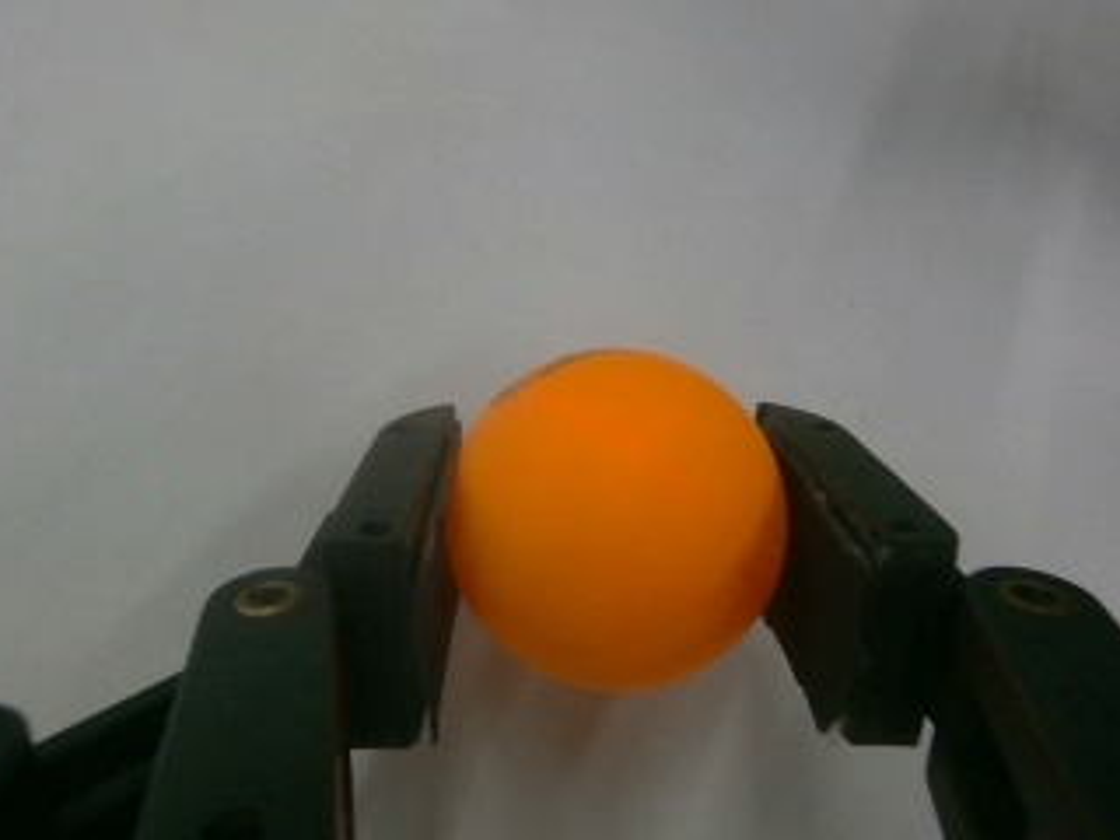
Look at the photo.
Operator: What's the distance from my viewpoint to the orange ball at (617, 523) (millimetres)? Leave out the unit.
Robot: 72
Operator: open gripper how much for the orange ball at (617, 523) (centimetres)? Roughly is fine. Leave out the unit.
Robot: 4
